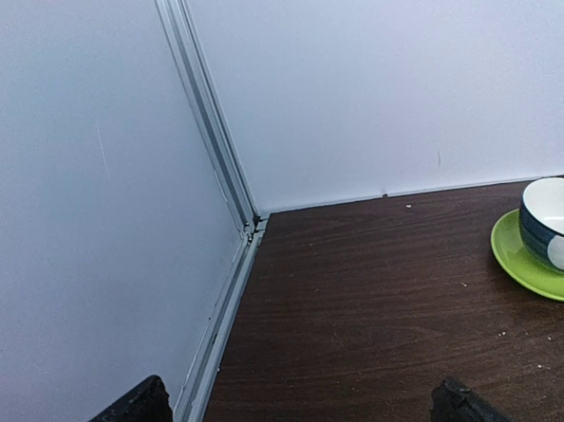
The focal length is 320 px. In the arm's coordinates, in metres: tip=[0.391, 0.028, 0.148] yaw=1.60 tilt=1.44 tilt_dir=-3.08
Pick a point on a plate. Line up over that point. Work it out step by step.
Plate: at (550, 284)
Where the gripper would land: below the image
Gap right in the image: about 0.213 m
Gap up in the image: about 0.125 m
Image right, in the arm's axes = (cos(yaw), sin(yaw)) = (cos(1.60), sin(1.60)) = (-0.029, 1.000)
Image up, in the arm's axes = (-sin(yaw), cos(yaw)) = (-1.000, -0.029)
Move = gap right * image right + gap up * image up = 0.213 * (-0.029, 1.000) + 0.125 * (-1.000, -0.029) = (-0.131, 0.209) m
Target = tip + move = (0.391, 0.028) + (-0.131, 0.209) = (0.260, 0.237) m
Distance to move = sqrt((-0.131)^2 + 0.209^2) = 0.247 m
Lined up to begin with (within 0.02 m)? 0.247 >= 0.02, so no
